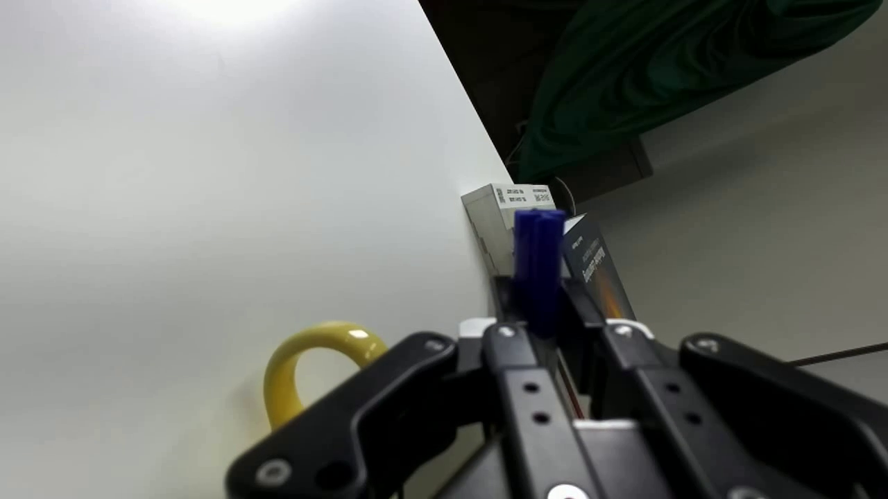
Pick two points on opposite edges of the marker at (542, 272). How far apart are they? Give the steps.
True size ≈ 1.3 cm
Endpoints: (515, 271), (560, 273)
Size in the image = sqrt((560 - 515)^2 + (273 - 271)^2) = 45 px
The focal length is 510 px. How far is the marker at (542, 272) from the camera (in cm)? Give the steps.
Distance from the camera = focal length * true size / size in the image = 510 * 1.3 / 45 = 14.7 cm
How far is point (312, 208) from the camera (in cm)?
29.6
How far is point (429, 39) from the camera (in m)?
0.57
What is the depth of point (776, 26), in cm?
186.0
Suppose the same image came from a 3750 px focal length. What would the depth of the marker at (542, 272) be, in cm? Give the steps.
Distance from the camera = focal length * true size / size in the image = 3750 * 1.3 / 45 = 108.3 cm
